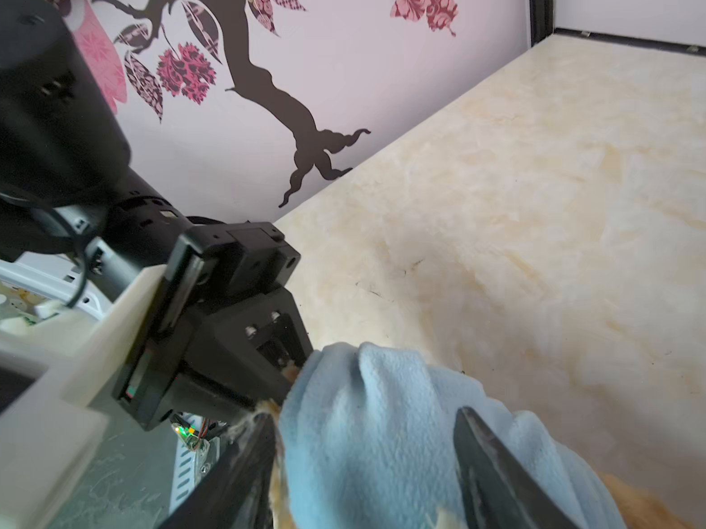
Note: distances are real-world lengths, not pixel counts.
[INFO] distance from point (625, 311) to point (684, 172): 17.3 cm
[INFO] estimated 3D distance, point (649, 417) to point (646, 477): 3.8 cm
[INFO] point (54, 412) distance from viewpoint: 8.6 cm
[INFO] which farther point (646, 477) or point (265, 513): point (646, 477)
[INFO] point (649, 417) depth (from camera): 22.1 cm
